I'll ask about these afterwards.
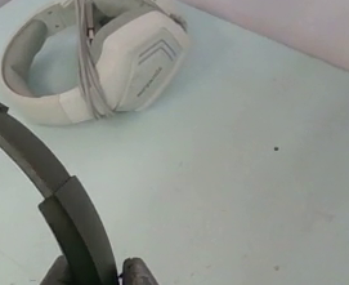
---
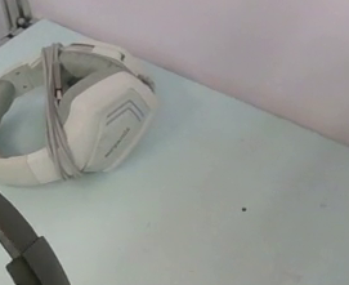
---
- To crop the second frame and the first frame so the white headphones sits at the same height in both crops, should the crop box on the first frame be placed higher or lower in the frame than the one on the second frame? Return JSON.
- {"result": "higher"}
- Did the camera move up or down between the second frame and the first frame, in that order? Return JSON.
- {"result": "down"}
